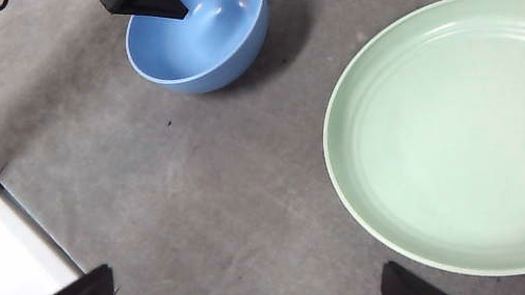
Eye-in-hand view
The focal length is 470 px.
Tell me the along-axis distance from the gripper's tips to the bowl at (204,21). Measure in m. 0.375 meters.
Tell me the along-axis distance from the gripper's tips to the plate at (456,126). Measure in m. 0.212 meters.
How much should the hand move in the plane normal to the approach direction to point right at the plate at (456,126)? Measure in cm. Right by 14.6 centimeters, down by 2.1 centimeters.
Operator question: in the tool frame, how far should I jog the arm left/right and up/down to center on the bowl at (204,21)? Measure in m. Left by 0.042 meters, up by 0.038 meters.
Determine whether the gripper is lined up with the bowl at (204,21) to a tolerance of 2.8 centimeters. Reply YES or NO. NO.
